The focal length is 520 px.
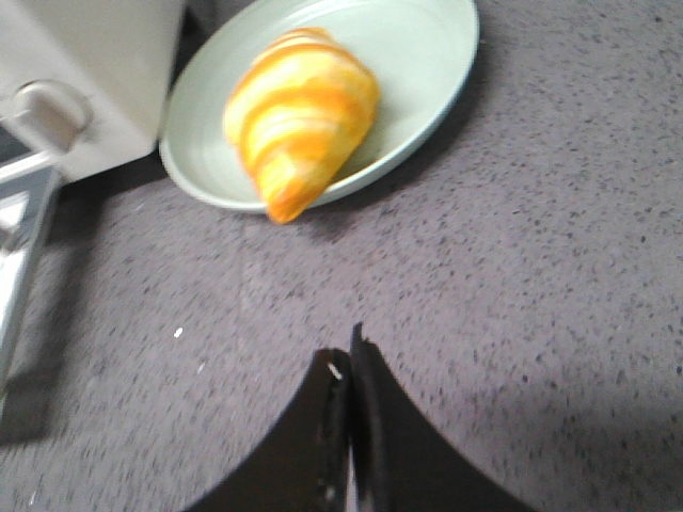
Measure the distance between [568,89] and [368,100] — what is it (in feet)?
0.329

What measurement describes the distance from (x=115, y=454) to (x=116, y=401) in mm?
27

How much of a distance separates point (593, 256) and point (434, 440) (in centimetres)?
16.8

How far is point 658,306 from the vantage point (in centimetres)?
19.8

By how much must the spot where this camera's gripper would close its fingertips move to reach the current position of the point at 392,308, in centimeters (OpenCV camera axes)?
(2.2, -0.2, 12.2)

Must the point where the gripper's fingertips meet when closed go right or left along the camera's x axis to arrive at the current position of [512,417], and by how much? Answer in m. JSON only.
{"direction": "right", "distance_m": 0.062}

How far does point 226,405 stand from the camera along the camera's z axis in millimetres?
243

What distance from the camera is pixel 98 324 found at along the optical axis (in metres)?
0.301

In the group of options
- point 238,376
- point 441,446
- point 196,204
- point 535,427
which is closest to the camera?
point 441,446

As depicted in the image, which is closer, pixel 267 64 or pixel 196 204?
pixel 267 64

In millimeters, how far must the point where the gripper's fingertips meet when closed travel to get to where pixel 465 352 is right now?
111

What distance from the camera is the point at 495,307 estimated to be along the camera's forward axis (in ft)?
0.724

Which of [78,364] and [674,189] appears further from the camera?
[78,364]

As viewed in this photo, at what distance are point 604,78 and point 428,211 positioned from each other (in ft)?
0.358

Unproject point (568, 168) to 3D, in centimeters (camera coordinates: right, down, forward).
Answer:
(10.5, -3.5, 24.2)

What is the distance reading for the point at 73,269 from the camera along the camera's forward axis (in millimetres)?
336

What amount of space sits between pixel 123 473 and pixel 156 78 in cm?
22.9

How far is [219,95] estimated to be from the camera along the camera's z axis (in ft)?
1.173

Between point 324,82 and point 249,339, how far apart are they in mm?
129

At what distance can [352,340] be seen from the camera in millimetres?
220

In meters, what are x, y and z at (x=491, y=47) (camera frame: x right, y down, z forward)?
(0.088, -0.112, 0.302)

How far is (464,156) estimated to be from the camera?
0.879 feet

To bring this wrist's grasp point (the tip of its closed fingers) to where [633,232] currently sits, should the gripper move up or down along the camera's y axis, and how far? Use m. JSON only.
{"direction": "up", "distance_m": 0.037}

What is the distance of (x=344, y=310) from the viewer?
247mm

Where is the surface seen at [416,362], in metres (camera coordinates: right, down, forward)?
(0.033, 0.050, 0.221)

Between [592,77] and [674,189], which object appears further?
[592,77]

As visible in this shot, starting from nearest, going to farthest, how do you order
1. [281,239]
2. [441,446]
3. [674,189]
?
[441,446], [674,189], [281,239]
